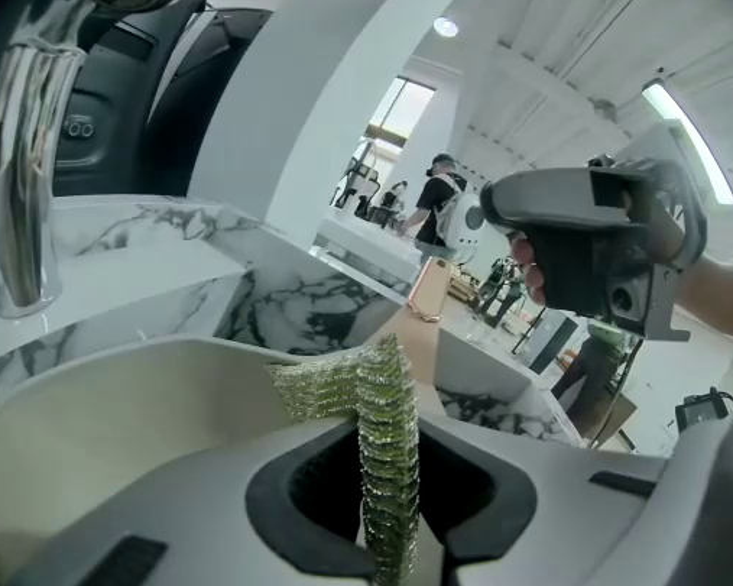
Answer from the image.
Tell me which of point (313, 268) and point (284, 187) sits nearer to the lens.
point (313, 268)
Which of point (508, 455) and point (354, 288) is at the greater distance from the camera?
point (354, 288)
i need the depth for point (255, 284)
In millimeters, please. Roughly is fine.
240
Give me the depth of point (502, 405). In millimeters, please. Roughly is fine.
195
Distance of point (373, 102) from the lens? In millimeters, please. Roughly is fine.
416
